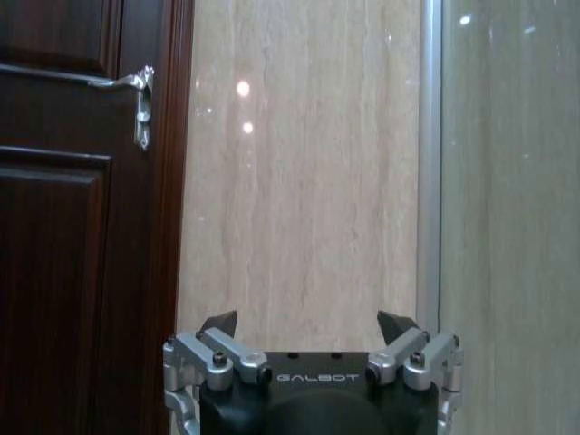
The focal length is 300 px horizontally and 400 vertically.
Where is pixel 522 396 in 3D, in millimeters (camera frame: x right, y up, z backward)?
(508, -291, -646)

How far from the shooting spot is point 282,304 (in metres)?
0.593

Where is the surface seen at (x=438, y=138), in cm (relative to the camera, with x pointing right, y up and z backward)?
(30.8, 13.2, -62.2)

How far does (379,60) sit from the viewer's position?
65.2cm

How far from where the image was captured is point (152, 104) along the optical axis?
2.158 feet

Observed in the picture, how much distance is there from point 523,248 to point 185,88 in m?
0.785

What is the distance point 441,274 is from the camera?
61.2 centimetres

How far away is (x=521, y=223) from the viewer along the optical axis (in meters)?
0.674

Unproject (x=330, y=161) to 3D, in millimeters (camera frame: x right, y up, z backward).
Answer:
(79, 94, -624)

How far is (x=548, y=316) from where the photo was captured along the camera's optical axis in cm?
67.0

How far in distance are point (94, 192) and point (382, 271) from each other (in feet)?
2.117

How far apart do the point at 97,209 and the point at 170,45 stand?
31.7 centimetres

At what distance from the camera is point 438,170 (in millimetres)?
616

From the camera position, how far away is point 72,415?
625mm

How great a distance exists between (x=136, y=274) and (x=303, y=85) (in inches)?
18.92

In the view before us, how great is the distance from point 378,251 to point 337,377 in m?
0.527

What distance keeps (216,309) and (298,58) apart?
0.426 m

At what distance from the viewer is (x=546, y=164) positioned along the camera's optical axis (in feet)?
2.276
